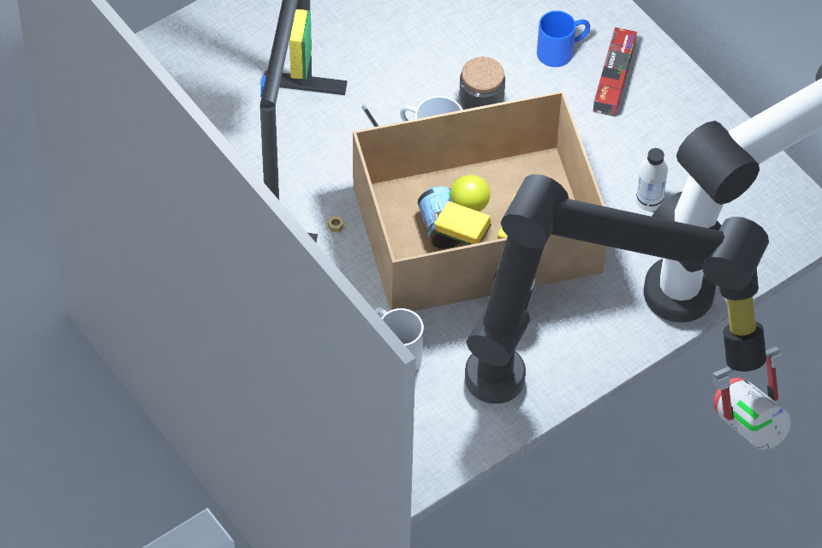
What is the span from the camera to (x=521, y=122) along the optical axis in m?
5.158

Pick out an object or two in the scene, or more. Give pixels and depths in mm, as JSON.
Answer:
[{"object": "sponge", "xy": [462, 223], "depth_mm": 5022}]

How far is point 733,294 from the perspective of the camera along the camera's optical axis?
4.516 m

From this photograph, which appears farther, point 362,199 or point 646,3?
point 646,3

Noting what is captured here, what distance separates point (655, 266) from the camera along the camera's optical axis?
199.35 inches

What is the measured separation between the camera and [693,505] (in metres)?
5.735

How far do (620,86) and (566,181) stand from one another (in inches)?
9.03

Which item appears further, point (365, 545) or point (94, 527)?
point (94, 527)

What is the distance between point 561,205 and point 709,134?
0.406 metres

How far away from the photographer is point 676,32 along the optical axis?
644.9 centimetres

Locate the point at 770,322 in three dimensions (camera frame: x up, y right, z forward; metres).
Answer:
(-0.105, 0.776, 5.995)

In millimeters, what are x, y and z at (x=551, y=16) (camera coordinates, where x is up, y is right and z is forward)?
(496, 271, 5345)

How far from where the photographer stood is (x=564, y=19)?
17.542 feet

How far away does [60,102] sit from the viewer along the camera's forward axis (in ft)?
17.116

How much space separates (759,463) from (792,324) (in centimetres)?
36.3

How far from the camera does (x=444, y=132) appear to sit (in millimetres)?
5124

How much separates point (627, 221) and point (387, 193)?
0.813 metres

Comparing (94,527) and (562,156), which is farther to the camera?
(94,527)
